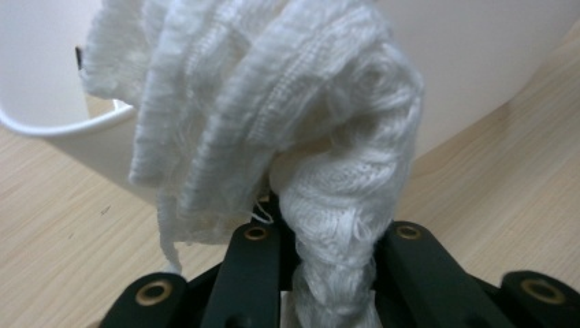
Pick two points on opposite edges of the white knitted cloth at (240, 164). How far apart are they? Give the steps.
Real size ≈ 6.7 cm
Opposite edges: (132, 164), (409, 164)
Size in the image = 409 − 132 = 277 px
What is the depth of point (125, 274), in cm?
21.4
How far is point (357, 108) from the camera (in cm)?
6.2
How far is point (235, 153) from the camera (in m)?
0.068
